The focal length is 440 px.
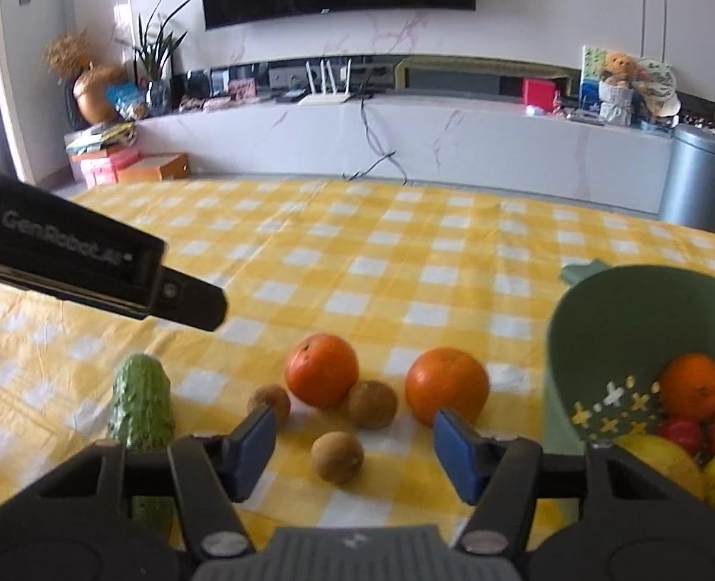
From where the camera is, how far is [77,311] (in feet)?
1.177

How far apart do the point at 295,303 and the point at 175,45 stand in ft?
7.268

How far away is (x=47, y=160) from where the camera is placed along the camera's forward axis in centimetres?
225.3

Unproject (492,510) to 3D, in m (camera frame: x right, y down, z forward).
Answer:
(0.022, 0.036, 0.064)

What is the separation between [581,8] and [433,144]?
89.0cm

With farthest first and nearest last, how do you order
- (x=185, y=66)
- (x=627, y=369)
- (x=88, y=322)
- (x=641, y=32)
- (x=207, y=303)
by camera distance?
(x=185, y=66), (x=641, y=32), (x=88, y=322), (x=627, y=369), (x=207, y=303)

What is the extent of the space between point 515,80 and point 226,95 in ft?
4.549

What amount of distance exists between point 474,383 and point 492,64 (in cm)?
180.3

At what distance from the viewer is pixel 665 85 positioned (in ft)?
4.429

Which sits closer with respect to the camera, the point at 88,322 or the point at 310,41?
the point at 88,322

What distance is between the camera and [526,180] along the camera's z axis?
1600 mm

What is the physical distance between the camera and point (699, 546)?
4.3 centimetres

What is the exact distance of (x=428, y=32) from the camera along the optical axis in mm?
1625

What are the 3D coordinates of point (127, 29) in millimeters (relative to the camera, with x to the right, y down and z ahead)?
(-1285, -1485, 1933)

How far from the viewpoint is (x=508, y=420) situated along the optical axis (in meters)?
0.241

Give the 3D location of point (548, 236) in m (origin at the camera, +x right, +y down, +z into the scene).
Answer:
(0.198, -0.057, 0.429)

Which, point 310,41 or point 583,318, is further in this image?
point 310,41

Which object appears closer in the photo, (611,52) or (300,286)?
(300,286)

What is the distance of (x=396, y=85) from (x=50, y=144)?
217.9 centimetres

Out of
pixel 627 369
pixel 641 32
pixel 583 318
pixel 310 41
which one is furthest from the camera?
pixel 310 41

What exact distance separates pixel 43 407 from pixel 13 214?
0.259 m

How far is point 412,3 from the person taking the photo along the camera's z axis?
1495mm

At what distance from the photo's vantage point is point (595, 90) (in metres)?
1.498
